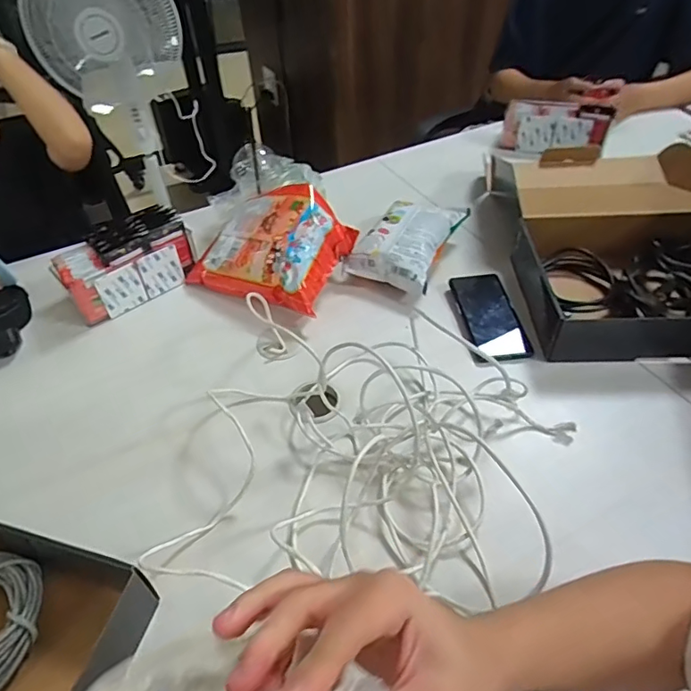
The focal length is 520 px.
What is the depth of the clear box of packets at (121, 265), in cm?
83.2
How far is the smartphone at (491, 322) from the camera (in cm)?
74.6
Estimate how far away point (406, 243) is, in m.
0.809
